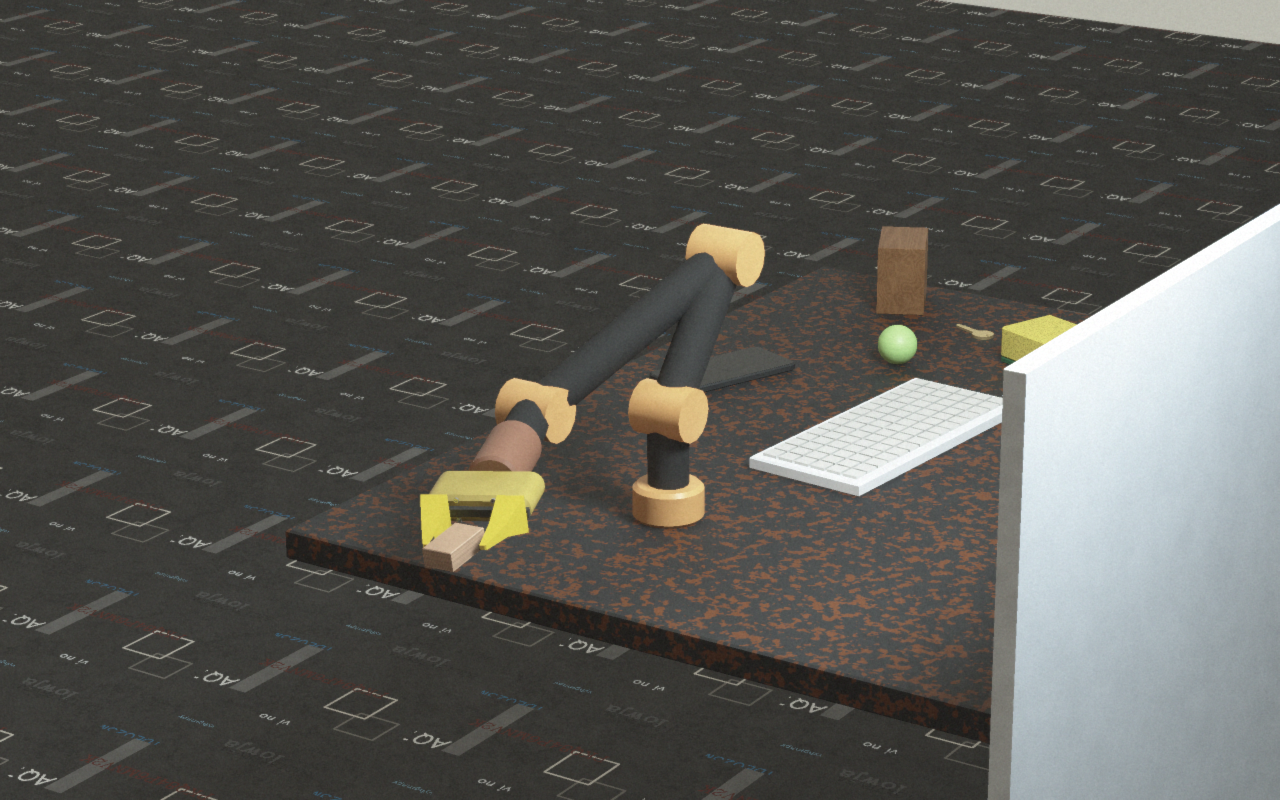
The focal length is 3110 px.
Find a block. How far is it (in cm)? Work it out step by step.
Pixel: (902, 270)
Endpoints: (901, 314), (903, 227)
Span in the image = √((903 − 901)² + (314 − 227)²) = 87 px
Actual span ≈ 10.4 cm
Distance = focal length × actual span ÷ span in the image = 3110 × 10.4 ÷ 87 = 371.8 cm
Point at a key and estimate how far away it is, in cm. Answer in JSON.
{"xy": [977, 333], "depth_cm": 347.3}
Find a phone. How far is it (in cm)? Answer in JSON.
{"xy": [740, 368], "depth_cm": 334.8}
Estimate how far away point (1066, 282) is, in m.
5.909
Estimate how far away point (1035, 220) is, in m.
6.308
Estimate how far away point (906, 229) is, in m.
3.596
